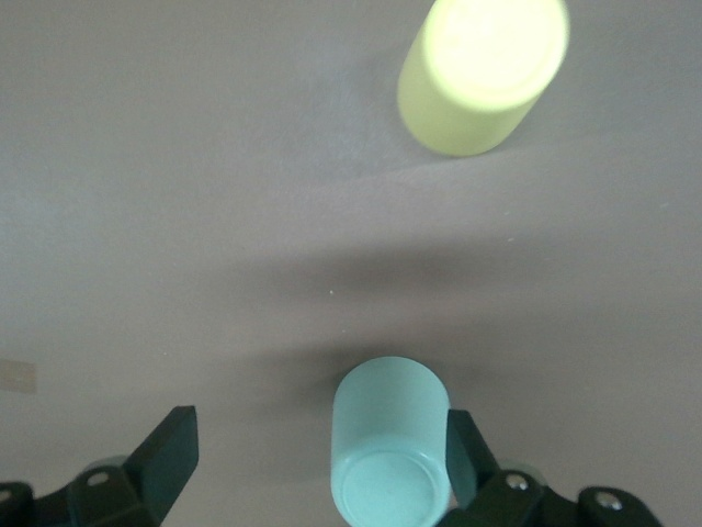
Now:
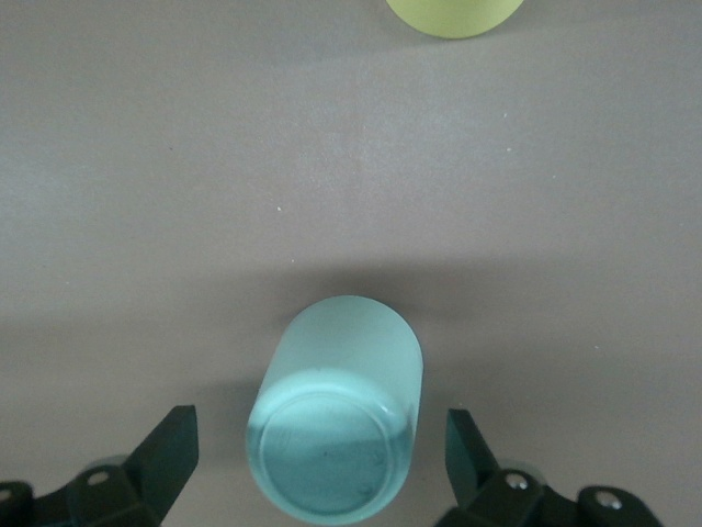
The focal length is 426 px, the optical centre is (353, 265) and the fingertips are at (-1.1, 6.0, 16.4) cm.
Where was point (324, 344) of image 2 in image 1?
[375, 409]
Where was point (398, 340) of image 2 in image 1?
[430, 396]
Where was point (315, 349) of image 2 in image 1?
[369, 415]
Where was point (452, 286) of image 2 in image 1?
[470, 344]
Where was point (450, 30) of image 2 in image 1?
[461, 152]
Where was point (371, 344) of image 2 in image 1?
[411, 405]
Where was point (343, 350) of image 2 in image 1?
[390, 414]
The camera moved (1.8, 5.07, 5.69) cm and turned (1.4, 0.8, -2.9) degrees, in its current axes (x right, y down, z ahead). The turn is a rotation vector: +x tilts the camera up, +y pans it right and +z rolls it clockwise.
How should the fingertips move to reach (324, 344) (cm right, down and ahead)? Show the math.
Match in image 1: (375, 409)
Lens distortion: small
Without the rotation = (375, 409) rotated by (-1.4, -0.8, 2.9) degrees = (362, 421)
Disparity in y = 421 - 344 = 77 px
Pixels from centre = 421 - 265 = 156 px
Depth = (focal length · move down - pixels from centre · move ahead) / disparity = (426 · 5.07 - 156 · 5.69) / 77 = (2159.82 - 887.64) / 77 = 1272.18 / 77 = 16.5 cm
Right of the camera = (x - centre x) · depth / focal length = (324 - 353) · 16.5 / 426 = -1.1 cm
Down from the camera = (y - centre y) · depth / focal length = (344 - 265) · 16.5 / 426 = 3.1 cm
Offset = (right, down, depth) - fingertips = (-1.1, 3.1, 16.5) - (-1.1, 6.0, 16.4) = (0.0, -2.9, 0.1) cm
Between the fingers? no
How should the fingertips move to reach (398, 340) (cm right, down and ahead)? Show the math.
Match in image 1: (430, 396)
Lens distortion: small
Without the rotation = (430, 396) rotated by (-1.4, -0.8, 2.9) degrees = (417, 411)
Disparity in y = 411 - 340 = 71 px
Pixels from centre = 411 - 265 = 146 px
Depth = (focal length · move down - pixels from centre · move ahead) / disparity = (426 · 5.07 - 146 · 5.69) / 71 = (2159.82 - 830.74) / 71 = 1329.08 / 71 = 18.7 cm
Right of the camera = (x - centre x) · depth / focal length = (398 - 353) · 18.7 / 426 = 2.0 cm
Down from the camera = (y - centre y) · depth / focal length = (340 - 265) · 18.7 / 426 = 3.3 cm
Offset = (right, down, depth) - fingertips = (2.0, 3.3, 18.7) - (-1.1, 6.0, 16.4) = (3.1, -2.7, 2.3) cm
Between the fingers? no
